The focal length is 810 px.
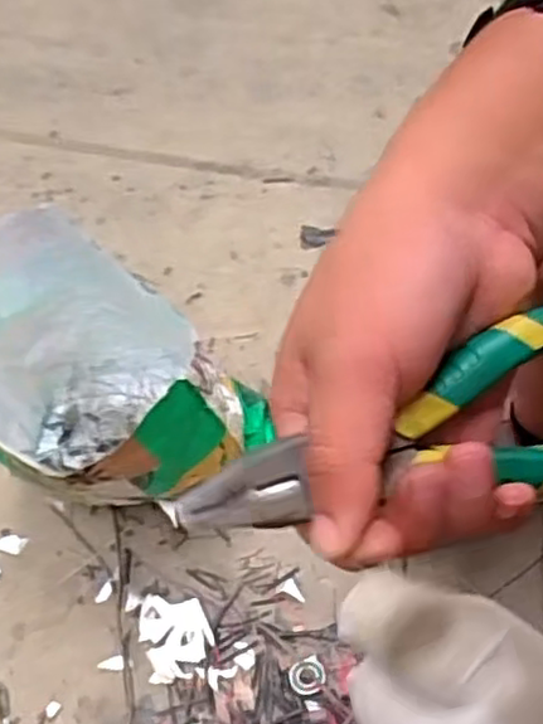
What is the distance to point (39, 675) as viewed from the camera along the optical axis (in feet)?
2.70

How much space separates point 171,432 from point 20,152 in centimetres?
60.6

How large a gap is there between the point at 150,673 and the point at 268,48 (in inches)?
31.49

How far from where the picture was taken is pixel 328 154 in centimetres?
105.6

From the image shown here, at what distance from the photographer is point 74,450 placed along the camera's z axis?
0.92 metres

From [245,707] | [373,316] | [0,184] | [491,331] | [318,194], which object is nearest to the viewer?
[373,316]

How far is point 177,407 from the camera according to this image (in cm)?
67.4

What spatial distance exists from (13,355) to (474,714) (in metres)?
0.78

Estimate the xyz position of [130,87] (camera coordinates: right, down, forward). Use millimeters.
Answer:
(-171, -340, 1183)

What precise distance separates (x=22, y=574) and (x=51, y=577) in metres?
0.03

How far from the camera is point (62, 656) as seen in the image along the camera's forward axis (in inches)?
32.60

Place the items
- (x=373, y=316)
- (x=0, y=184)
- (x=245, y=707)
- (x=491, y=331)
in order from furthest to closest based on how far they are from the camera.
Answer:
1. (x=0, y=184)
2. (x=245, y=707)
3. (x=491, y=331)
4. (x=373, y=316)

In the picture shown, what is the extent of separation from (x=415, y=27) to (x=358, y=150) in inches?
8.35

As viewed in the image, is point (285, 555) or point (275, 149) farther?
point (275, 149)

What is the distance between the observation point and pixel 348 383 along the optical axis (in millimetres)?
235

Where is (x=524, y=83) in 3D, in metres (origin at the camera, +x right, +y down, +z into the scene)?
(0.086, -0.091, 0.284)

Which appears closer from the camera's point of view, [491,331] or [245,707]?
[491,331]

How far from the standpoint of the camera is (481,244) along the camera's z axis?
0.26 metres

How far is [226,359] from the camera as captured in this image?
3.123ft

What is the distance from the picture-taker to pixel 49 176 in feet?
3.71

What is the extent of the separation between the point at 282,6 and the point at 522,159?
0.99 meters

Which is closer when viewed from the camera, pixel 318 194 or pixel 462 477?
pixel 462 477

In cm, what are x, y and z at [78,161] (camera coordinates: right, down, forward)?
(-22.8, -23.4, 112.6)
